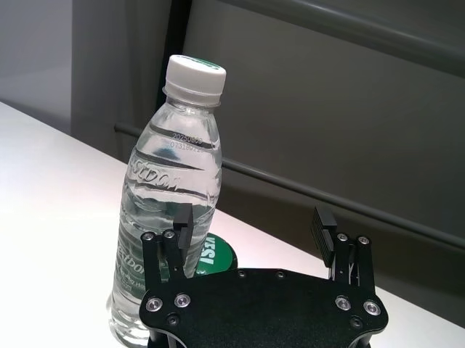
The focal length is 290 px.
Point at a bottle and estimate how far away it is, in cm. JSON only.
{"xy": [175, 161], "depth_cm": 15.9}
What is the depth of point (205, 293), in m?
0.104
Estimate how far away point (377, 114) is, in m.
0.735
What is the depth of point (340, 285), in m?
0.108
